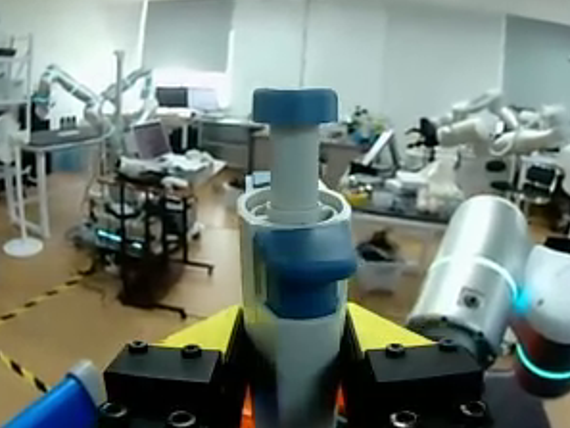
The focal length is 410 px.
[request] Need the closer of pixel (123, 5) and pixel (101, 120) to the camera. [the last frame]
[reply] pixel (101, 120)
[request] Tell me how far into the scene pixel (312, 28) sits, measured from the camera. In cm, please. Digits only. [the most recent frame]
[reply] 501
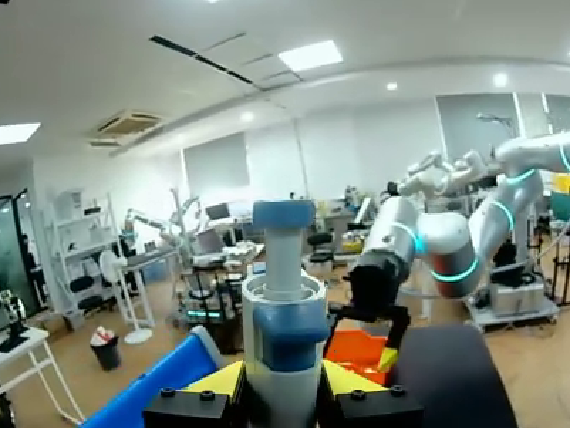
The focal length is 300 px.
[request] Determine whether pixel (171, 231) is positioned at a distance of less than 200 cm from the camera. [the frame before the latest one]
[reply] No
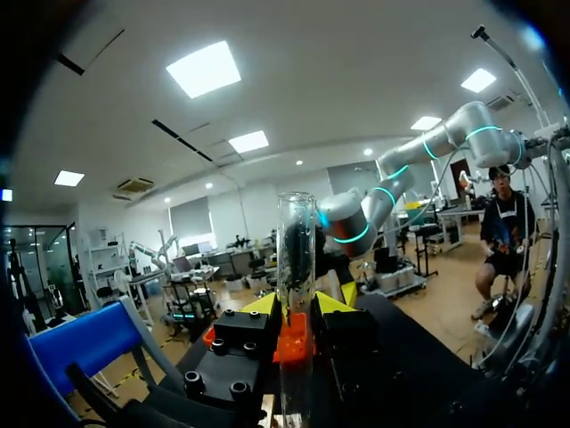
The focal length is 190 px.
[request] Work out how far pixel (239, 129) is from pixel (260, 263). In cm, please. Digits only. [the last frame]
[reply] 234
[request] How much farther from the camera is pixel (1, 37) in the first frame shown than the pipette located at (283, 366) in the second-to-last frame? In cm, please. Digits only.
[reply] 353
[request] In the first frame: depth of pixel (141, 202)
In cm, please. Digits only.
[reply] 281
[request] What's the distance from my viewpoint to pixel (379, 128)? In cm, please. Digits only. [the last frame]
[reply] 328
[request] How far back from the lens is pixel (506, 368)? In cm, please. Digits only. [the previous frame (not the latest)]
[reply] 131
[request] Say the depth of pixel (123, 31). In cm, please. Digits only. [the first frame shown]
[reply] 563
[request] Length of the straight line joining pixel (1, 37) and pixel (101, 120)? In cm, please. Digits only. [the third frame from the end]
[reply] 271
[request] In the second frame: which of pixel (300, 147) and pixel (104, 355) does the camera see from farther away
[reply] pixel (300, 147)
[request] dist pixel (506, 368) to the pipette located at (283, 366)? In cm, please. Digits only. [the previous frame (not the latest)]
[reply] 205
